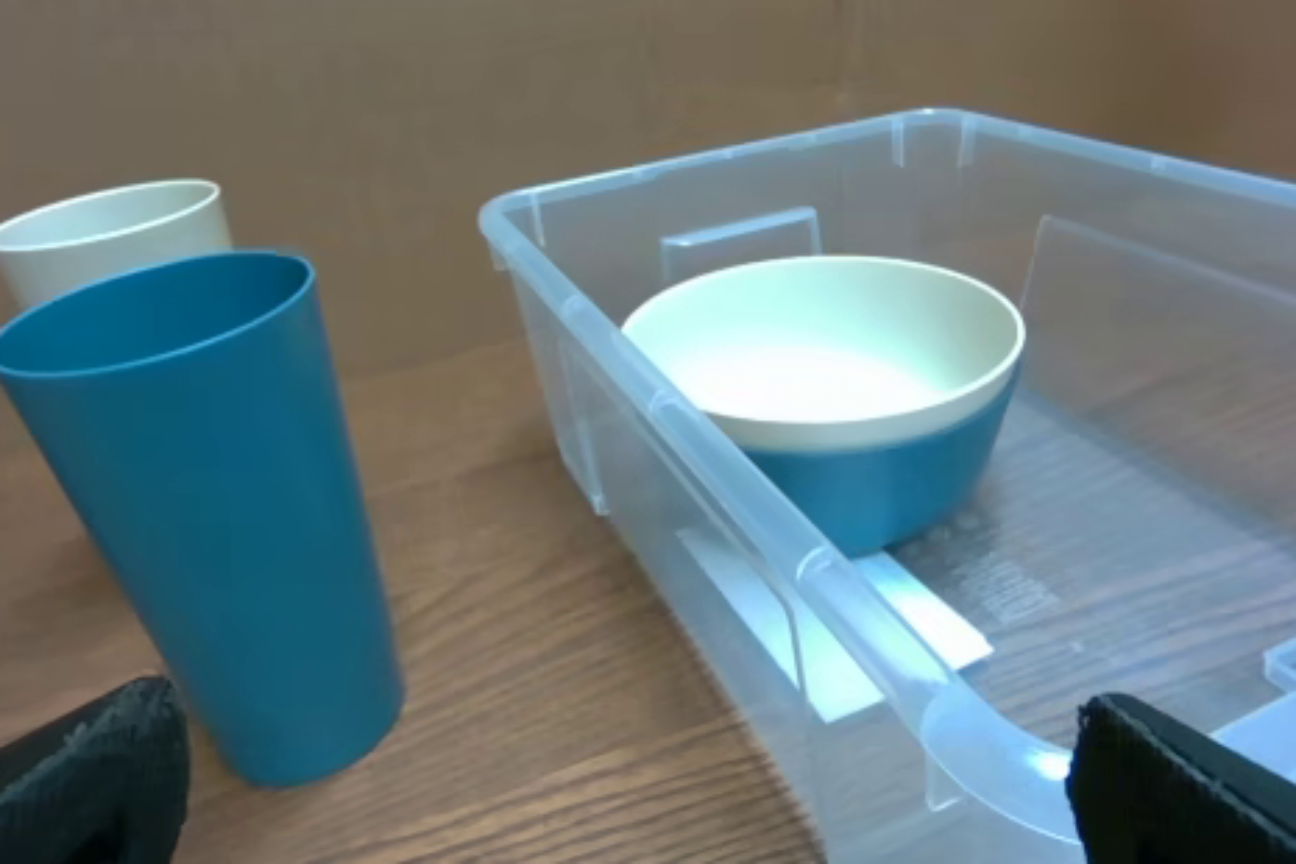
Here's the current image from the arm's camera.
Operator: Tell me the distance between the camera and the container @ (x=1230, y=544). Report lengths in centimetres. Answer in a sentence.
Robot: I'd say 36.3 cm.
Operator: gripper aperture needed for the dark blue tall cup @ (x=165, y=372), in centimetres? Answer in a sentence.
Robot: It's about 7.6 cm across.
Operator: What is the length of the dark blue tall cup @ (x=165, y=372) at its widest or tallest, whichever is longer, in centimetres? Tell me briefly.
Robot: around 17.8 cm
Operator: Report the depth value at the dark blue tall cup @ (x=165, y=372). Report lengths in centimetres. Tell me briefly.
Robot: Around 22.9 cm.
